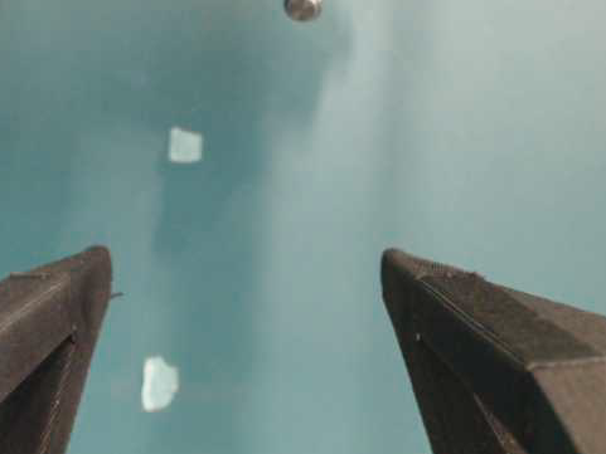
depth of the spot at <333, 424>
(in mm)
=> 283 millimetres or so.
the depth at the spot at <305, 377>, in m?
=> Approximately 0.287 metres.
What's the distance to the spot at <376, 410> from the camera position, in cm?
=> About 28.8 centimetres.
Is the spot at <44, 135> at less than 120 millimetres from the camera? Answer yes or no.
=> No.
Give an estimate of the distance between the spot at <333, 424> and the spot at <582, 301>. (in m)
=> Estimated: 0.111 metres.
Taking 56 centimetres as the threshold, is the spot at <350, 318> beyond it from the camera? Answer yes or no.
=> No.
